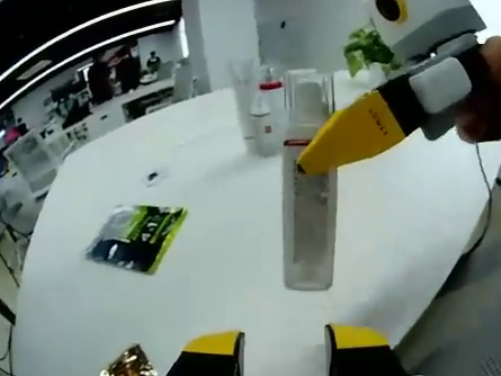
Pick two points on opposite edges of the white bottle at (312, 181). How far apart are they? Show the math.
True span: about 2.6 cm
Edge pixels: (283, 181), (336, 181)
Span in the image = 336 - 283 = 53 px
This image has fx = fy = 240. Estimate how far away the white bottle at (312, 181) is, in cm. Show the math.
Depth = focal length * true span / span in the image = 240 * 2.6 / 53 = 11.8 cm
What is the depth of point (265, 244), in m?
0.270
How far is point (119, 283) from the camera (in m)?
0.235
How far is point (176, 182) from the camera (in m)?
0.388
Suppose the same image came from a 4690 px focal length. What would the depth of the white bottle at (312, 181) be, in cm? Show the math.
Depth = focal length * true span / span in the image = 4690 * 2.6 / 53 = 230.1 cm
